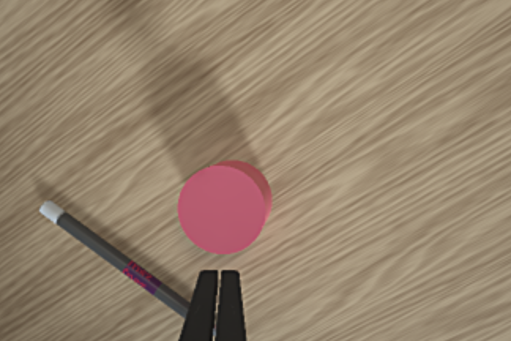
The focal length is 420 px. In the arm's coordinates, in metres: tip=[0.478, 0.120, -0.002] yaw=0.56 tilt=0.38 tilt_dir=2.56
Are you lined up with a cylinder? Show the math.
Cylinder: at (224, 207)
Spot straight below the gripper: (243, 239)
Offset right in the image ~ -0.003 m
Offset up in the image ~ 0.020 m
Image right, in the arm's axes = (cos(yaw), sin(yaw)) = (cos(0.56), sin(0.56)) = (0.847, 0.531)
Image up, in the arm's axes = (-sin(yaw), cos(yaw)) = (-0.531, 0.847)
Move = offset right * image right + offset up * image up = -0.003 * (0.847, 0.531) + 0.020 * (-0.531, 0.847) = (-0.013, 0.015) m
Goal = tip + move = (0.478, 0.120) + (-0.013, 0.015) = (0.465, 0.135) m
Distance to move = sqrt((-0.013)**2 + 0.015**2) = 0.01985 m
Lined up (within 0.02 m)? 0.01985 < 0.02, so yes
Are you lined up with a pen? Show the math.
Pen: at (115, 258)
Spot straight below the gripper: (243, 239)
Offset right in the image ~ -0.061 m
Offset up in the image ~ -0.010 m
Image right, in the arm's axes = (cos(yaw), sin(yaw)) = (cos(0.56), sin(0.56)) = (0.847, 0.531)
Image up, in the arm's axes = (-sin(yaw), cos(yaw)) = (-0.531, 0.847)
Move = offset right * image right + offset up * image up = -0.061 * (0.847, 0.531) + (-0.010) * (-0.531, 0.847) = (-0.046, -0.041) m
Goal = tip + move = (0.478, 0.120) + (-0.046, -0.041) = (0.432, 0.079) m
Distance to move = sqrt((-0.046)**2 + (-0.041)**2) = 0.062 m
Lined up (within 0.02 m)? 0.062 >= 0.02, so no
